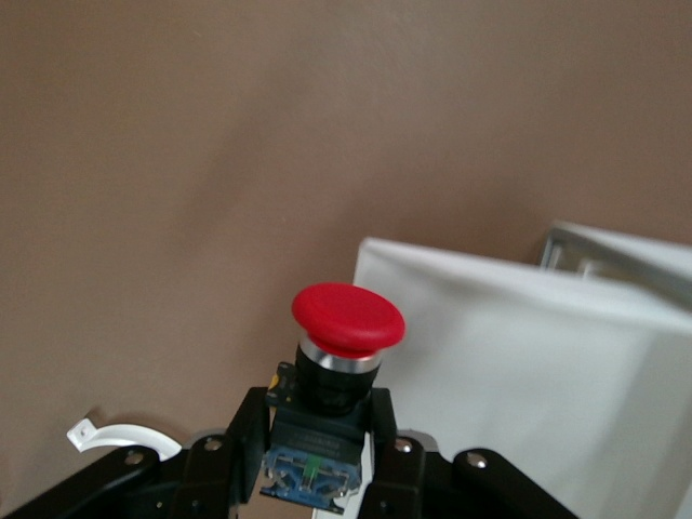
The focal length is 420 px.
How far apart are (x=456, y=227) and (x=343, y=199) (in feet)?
0.330

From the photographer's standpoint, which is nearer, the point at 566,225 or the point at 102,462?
the point at 102,462

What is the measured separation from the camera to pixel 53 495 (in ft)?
0.316

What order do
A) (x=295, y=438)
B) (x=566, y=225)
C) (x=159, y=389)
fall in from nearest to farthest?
(x=295, y=438) < (x=566, y=225) < (x=159, y=389)

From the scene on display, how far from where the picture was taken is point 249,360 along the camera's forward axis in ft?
1.306

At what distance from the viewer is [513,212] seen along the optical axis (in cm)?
35.3

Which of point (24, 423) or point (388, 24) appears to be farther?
point (24, 423)

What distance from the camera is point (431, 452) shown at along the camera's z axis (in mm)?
120

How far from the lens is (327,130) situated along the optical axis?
34.4cm

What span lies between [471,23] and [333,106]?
0.405 ft

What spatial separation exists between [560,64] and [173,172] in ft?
1.068

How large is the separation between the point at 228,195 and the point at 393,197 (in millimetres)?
141

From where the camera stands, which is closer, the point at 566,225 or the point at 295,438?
the point at 295,438

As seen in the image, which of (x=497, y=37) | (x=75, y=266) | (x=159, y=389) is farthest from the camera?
(x=159, y=389)

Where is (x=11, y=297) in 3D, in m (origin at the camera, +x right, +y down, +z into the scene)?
(-0.325, 0.035, 0.399)

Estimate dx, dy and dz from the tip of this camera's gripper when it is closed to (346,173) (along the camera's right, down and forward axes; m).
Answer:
(0.009, -0.134, 0.189)

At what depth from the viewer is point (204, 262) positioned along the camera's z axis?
0.376 m

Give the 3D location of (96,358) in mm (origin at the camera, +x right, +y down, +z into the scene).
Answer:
(-246, 95, 405)

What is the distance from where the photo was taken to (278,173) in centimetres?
35.4

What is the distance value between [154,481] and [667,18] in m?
0.425

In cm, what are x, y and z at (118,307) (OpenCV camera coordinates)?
(-21.6, 4.4, 39.0)

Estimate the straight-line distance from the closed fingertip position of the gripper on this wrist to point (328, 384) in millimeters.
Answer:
32

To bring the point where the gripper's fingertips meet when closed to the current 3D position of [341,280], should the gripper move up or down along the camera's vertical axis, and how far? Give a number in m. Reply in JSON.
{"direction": "up", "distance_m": 0.042}

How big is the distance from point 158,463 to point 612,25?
398 mm

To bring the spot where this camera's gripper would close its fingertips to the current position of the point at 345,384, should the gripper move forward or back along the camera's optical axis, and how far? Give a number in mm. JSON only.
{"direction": "back", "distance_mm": 26}

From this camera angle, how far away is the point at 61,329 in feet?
1.312

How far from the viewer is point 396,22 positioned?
1.057ft
